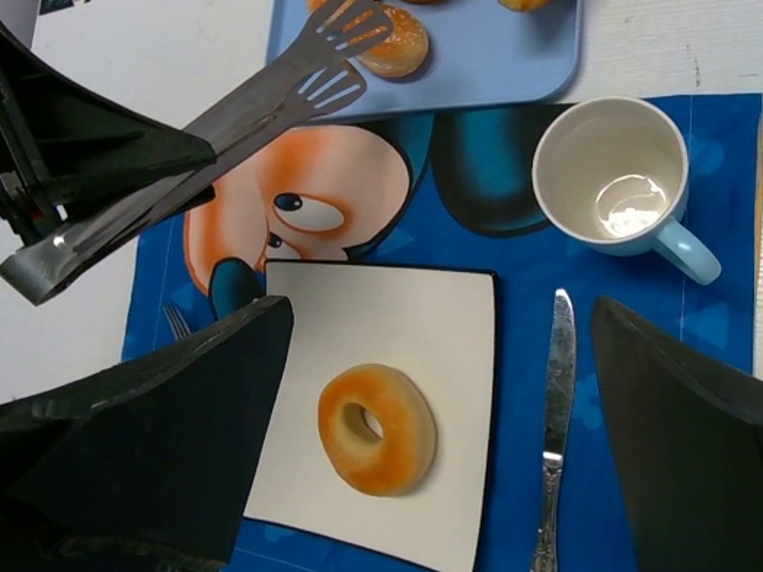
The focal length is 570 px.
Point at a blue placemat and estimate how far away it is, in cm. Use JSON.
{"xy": [457, 168], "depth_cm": 45.4}
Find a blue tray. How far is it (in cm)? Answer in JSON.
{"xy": [494, 54], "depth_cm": 45.9}
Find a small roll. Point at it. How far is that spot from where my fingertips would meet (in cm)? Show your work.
Where the fingertips would meet: at (439, 312), depth ≈ 14.9 cm
Small roll: at (399, 54), depth ≈ 45.8 cm
Ahead = object depth − fingertip depth = 45.8 − 14.9 = 30.9 cm
Right of the fingertips ≈ -4.5 cm
Down from the fingertips ≈ -17.3 cm
Distance = √(ahead² + right² + down²) = √(30.9² + (-4.5)² + (-17.3)²) = 35.7 cm
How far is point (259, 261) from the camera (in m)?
0.522
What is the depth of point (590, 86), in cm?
42.4
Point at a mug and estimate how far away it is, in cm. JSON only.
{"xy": [610, 171], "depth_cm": 37.8}
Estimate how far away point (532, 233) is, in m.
0.421
